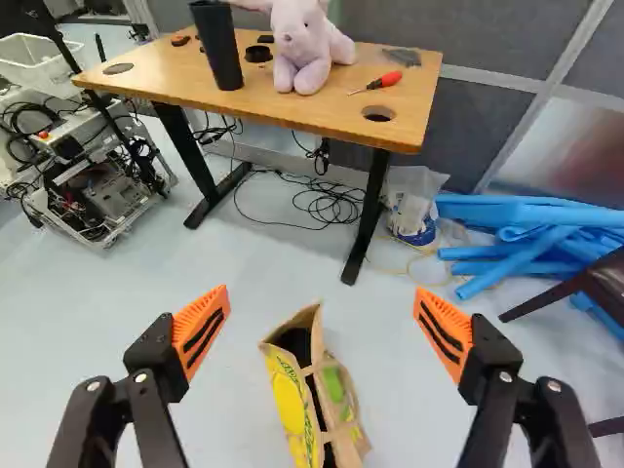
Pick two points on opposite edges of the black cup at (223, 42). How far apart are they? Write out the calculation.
Real size: about 6.9 cm
Opposite edges: (204, 49), (235, 39)
Size in the image = sqrt((235 - 204)^2 + (49 - 39)^2) = 33 px
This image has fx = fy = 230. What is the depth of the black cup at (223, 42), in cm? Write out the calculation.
Distance from the camera = focal length * real size / size in the image = 230 * 6.9 / 33 = 48.1 cm
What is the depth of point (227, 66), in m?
0.515
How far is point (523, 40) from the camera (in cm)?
69.0
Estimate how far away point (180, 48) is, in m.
0.731
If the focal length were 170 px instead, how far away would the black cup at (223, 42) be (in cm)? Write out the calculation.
Distance from the camera = focal length * real size / size in the image = 170 * 6.9 / 33 = 35.5 cm
